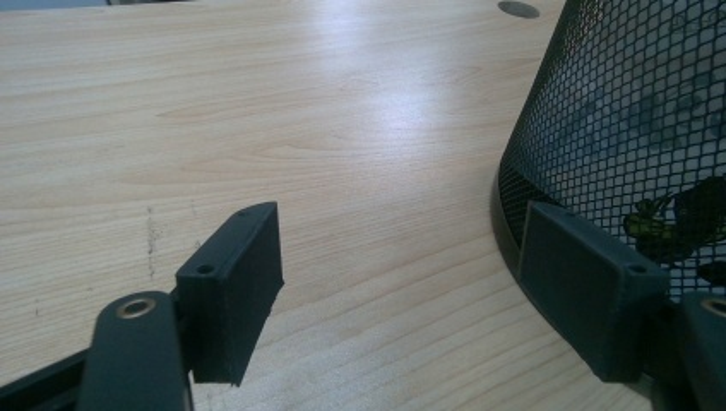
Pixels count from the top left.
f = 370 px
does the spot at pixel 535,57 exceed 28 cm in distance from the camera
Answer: Yes
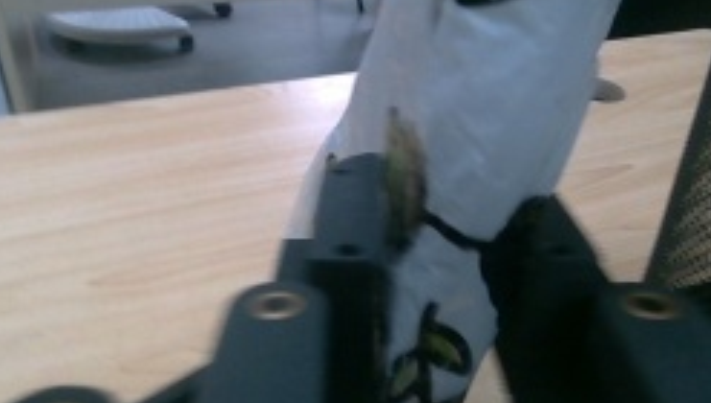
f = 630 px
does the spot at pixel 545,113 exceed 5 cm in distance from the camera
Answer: Yes
